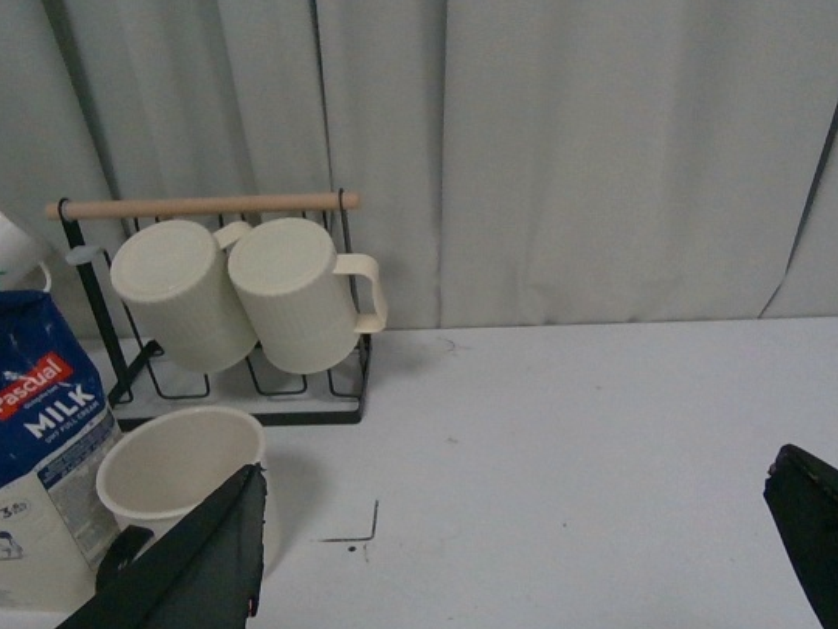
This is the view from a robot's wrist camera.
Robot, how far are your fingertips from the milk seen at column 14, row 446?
12.3 inches

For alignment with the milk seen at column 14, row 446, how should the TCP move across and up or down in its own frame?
left: 8.9 inches, then down: 5.5 inches

